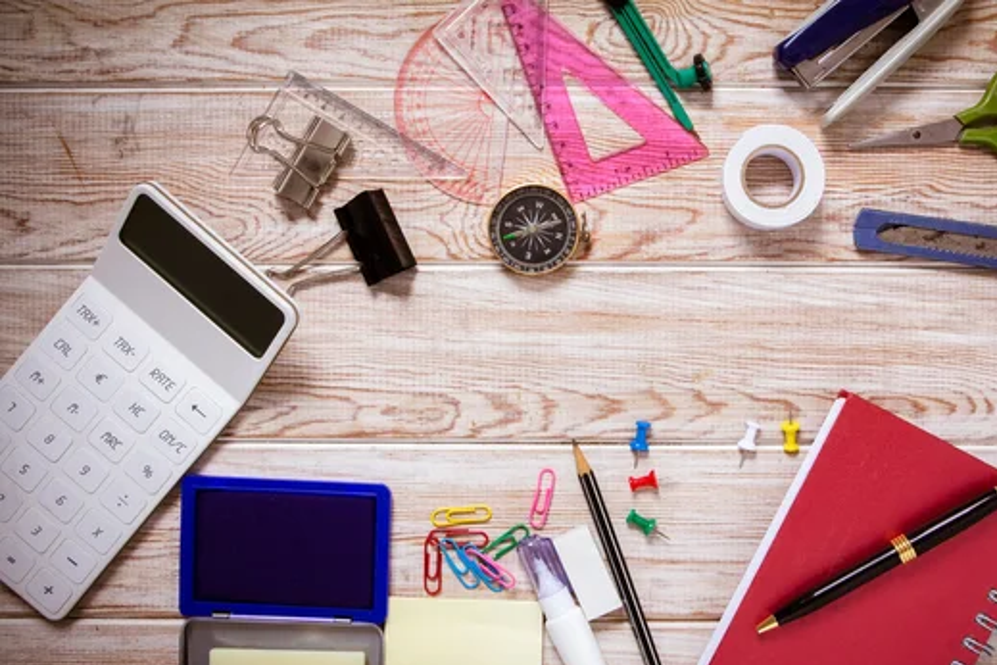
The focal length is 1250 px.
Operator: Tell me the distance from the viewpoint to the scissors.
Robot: 24.8 inches
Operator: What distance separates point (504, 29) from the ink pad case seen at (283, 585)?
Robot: 11.8 inches
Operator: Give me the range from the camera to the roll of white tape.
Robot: 24.2 inches
